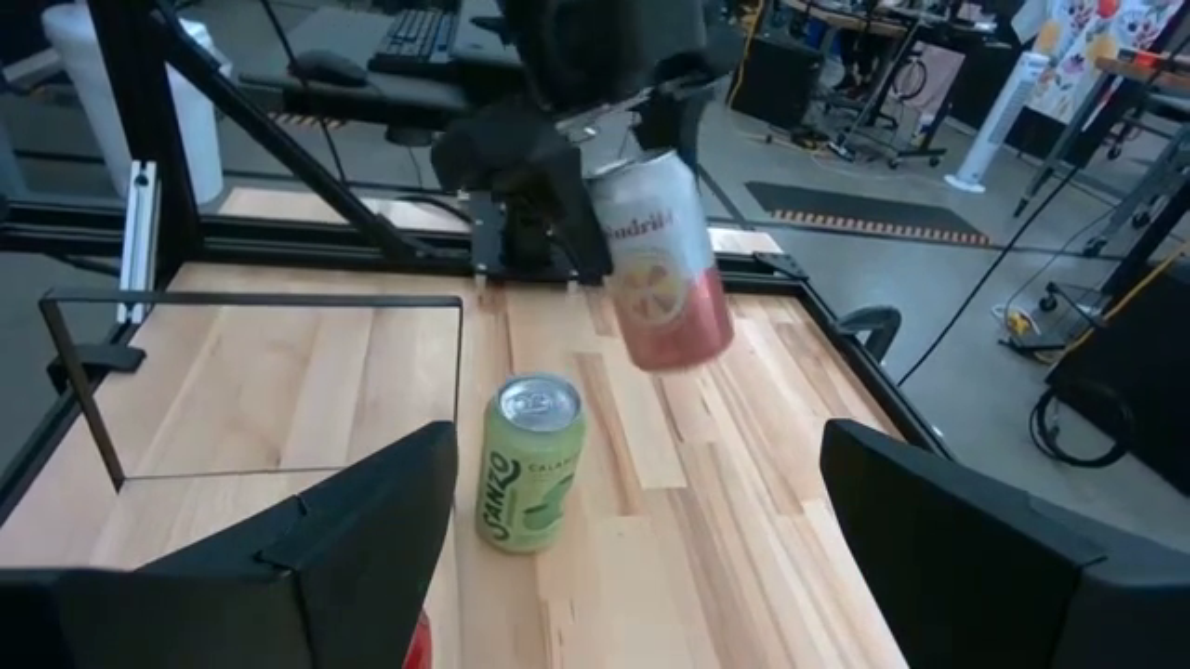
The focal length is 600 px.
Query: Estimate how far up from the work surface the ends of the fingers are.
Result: Around 30.6 cm
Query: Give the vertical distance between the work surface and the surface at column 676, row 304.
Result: Around 20.9 cm
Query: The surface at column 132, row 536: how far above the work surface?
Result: Around 4.6 cm
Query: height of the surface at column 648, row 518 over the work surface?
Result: Around 0.0 cm
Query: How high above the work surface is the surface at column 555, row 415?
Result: Around 12.2 cm
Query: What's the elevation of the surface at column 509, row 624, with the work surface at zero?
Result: Around 0.0 cm
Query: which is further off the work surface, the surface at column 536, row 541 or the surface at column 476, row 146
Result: The surface at column 476, row 146
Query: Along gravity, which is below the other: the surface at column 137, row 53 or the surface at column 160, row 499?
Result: The surface at column 160, row 499
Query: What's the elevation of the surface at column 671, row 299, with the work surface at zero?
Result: Around 21.1 cm
